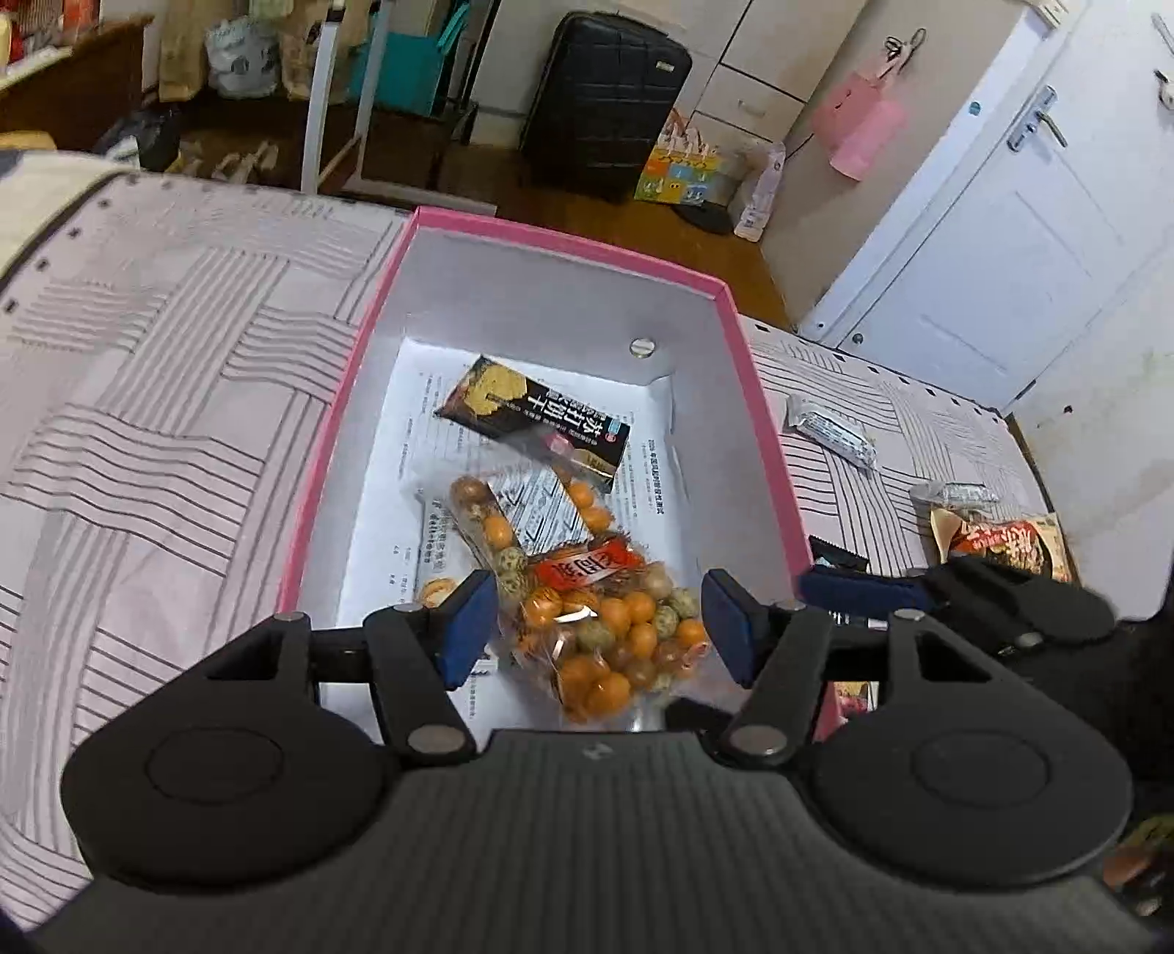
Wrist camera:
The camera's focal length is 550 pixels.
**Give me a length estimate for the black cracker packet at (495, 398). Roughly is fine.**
5 inches

